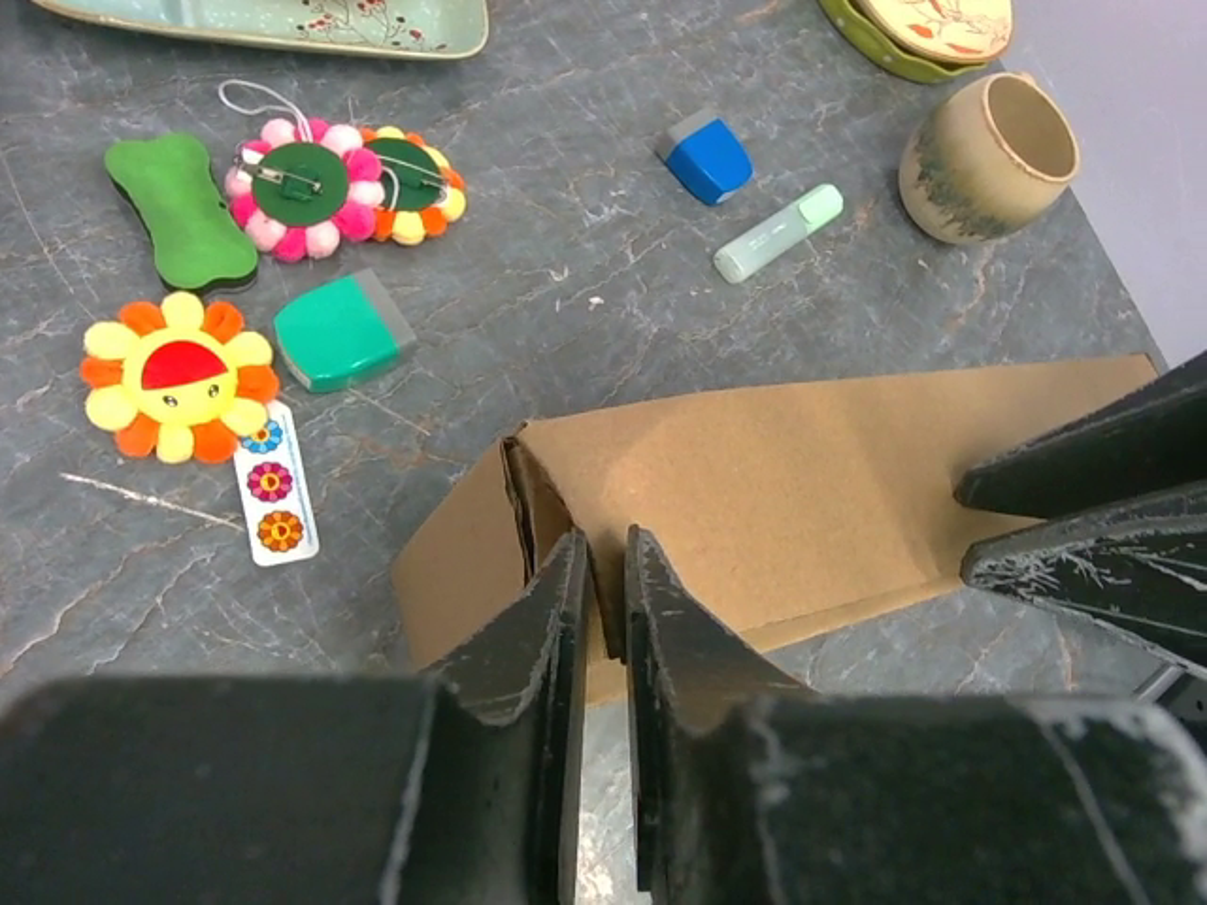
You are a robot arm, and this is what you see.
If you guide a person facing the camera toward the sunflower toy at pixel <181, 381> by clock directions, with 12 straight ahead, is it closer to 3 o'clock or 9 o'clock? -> 3 o'clock
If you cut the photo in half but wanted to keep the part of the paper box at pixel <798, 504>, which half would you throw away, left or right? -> left
